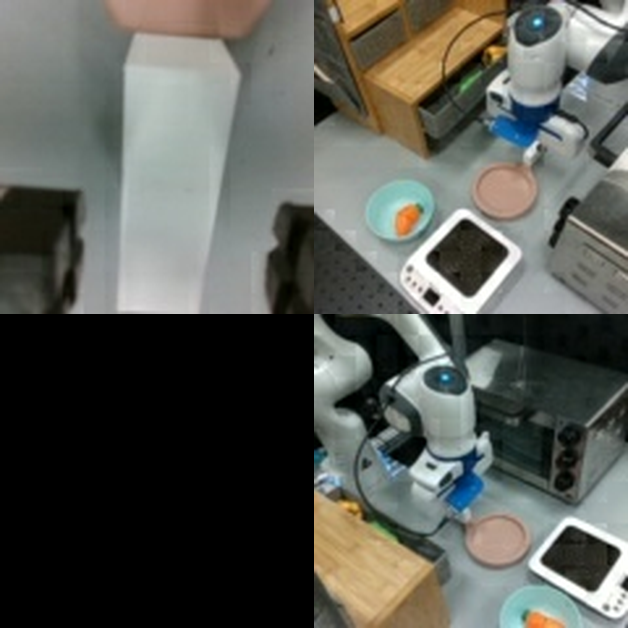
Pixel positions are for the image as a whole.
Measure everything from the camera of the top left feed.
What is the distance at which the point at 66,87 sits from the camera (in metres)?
0.111

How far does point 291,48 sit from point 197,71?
5.2 cm

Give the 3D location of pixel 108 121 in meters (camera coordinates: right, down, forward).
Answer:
(-0.018, -0.014, 0.116)

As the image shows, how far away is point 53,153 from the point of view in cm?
12.1

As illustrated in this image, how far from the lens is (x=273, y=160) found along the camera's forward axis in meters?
0.122

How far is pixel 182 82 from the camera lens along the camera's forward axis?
0.213 ft

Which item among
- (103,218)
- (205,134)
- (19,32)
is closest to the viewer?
(205,134)

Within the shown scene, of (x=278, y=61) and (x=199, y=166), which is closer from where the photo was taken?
(x=199, y=166)

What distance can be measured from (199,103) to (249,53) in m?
0.048

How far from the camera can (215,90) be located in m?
0.065

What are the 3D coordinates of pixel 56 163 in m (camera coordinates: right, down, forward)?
(-0.035, -0.002, 0.122)

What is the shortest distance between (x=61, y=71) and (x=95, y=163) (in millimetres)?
29

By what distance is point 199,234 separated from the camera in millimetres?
80

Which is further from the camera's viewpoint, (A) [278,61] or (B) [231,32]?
(A) [278,61]

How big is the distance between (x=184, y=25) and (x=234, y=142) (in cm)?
4.4

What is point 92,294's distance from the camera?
0.148m

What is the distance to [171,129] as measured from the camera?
0.069 meters

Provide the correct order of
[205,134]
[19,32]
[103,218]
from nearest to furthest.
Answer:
[205,134]
[19,32]
[103,218]

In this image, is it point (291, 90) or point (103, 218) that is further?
point (103, 218)

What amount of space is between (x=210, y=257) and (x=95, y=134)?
0.060 metres

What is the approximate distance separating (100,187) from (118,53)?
4.3 cm

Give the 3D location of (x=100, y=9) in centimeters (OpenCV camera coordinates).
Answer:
(-1.7, -4.0, 10.1)

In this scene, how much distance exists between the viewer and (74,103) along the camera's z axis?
0.371 ft
